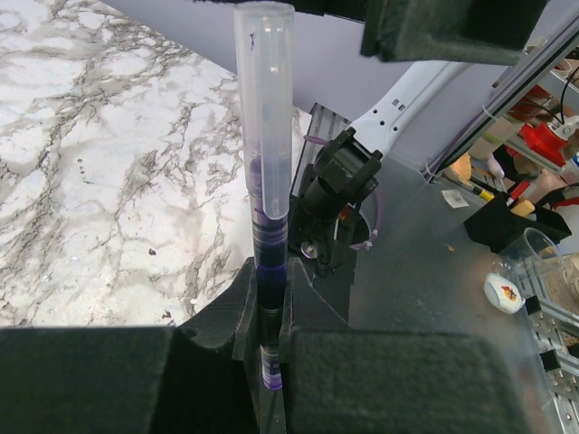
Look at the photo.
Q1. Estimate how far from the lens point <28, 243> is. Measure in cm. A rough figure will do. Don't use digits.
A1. Thirty-six centimetres

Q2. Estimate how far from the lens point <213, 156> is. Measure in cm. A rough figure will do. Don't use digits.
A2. Fifty-five centimetres

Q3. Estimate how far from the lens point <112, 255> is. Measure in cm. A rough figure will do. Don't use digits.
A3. Thirty-nine centimetres

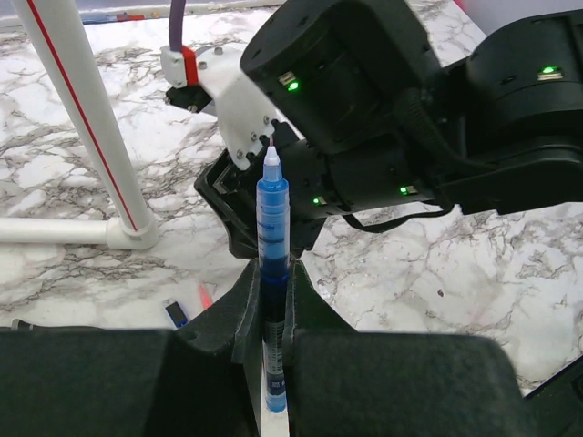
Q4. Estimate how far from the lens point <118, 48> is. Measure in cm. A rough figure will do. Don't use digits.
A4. Fifty-two centimetres

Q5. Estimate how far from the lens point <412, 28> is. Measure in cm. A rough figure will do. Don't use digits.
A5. Sixteen centimetres

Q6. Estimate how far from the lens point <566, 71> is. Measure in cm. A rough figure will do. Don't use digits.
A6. Fourteen centimetres

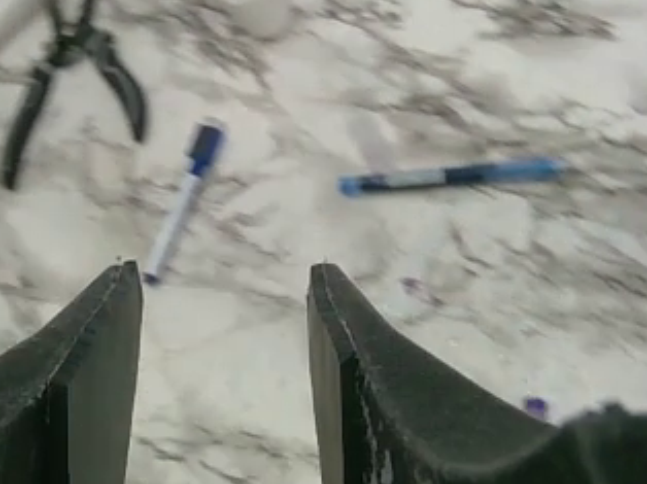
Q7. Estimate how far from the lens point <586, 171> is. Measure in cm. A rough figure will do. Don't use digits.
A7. Forty-one centimetres

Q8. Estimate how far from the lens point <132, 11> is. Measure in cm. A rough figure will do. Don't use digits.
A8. Fifty-eight centimetres

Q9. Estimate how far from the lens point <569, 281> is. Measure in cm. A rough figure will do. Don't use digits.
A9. Forty centimetres

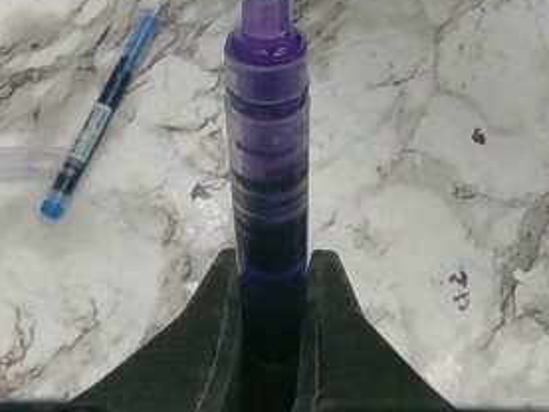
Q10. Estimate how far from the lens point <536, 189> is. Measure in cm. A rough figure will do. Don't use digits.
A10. Forty-one centimetres

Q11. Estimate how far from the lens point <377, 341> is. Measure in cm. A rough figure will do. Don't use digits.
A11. Ten centimetres

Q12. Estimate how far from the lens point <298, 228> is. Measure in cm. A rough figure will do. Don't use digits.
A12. Ten centimetres

